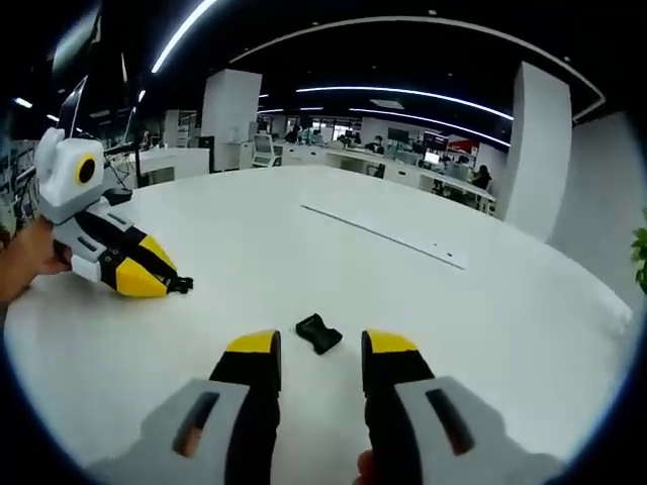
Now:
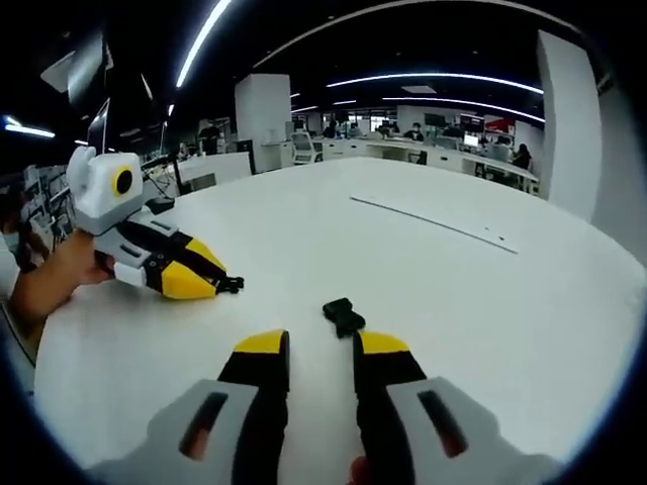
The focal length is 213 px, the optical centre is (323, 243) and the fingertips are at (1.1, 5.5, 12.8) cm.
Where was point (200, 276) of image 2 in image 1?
[152, 274]
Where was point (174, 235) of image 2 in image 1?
[129, 231]
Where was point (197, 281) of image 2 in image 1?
[149, 279]
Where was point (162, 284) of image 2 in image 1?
[116, 280]
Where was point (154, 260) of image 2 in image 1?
[109, 255]
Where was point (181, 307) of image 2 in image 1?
[134, 305]
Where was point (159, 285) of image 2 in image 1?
[113, 281]
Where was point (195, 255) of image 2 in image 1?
[148, 252]
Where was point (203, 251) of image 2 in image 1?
[156, 249]
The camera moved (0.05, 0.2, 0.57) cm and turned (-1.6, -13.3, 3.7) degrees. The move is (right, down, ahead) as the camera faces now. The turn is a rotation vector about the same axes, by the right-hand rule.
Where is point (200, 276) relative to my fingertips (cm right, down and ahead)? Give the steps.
Match in image 1: (152, 274)
Lens distortion: too large to triangulate
Estimated depth ≈ 17.6 cm
Right of the camera ≈ -11.6 cm
Down from the camera ≈ 3.2 cm
From the fingertips = (right, down, depth) - fingertips = (-11.6, 3.2, 17.6) - (1.1, 5.5, 12.8) = (-12.7, -2.3, 4.8) cm
Between the fingers? no
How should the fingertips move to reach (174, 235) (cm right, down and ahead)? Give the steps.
Match in image 1: (129, 231)
Lens distortion: too large to triangulate
Estimated depth ≈ 17.7 cm
Right of the camera ≈ -15.0 cm
Down from the camera ≈ -0.7 cm
From the fingertips = (right, down, depth) - fingertips = (-15.0, -0.7, 17.7) - (1.1, 5.5, 12.8) = (-16.1, -6.2, 4.9) cm
Between the fingers? no
